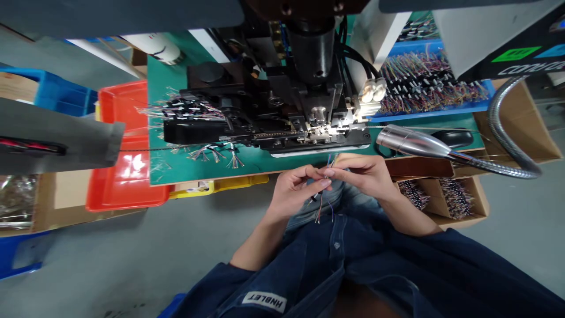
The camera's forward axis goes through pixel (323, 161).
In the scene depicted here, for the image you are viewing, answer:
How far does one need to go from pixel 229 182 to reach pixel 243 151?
38.9cm

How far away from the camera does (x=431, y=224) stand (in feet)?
0.967

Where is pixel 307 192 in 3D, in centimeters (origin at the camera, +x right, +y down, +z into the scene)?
(-2.5, 6.4, 21.6)

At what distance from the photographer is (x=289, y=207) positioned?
0.216m

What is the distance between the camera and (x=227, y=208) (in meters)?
1.031

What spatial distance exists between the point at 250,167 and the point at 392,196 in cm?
30.7

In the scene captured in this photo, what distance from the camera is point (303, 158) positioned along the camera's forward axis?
13.07 inches

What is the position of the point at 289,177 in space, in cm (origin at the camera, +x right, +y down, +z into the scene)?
(-5.8, 3.6, 23.6)

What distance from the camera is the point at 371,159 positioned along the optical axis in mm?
216

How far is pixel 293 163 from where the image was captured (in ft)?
1.088

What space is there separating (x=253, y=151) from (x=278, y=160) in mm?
69

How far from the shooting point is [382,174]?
0.220 meters

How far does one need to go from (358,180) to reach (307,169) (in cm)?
8.8

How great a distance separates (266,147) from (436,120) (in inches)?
16.50

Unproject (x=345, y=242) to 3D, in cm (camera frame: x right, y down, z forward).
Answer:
(5.0, 23.9, 30.9)

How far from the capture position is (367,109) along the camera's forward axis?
0.196 meters

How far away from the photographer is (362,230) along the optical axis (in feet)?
1.079
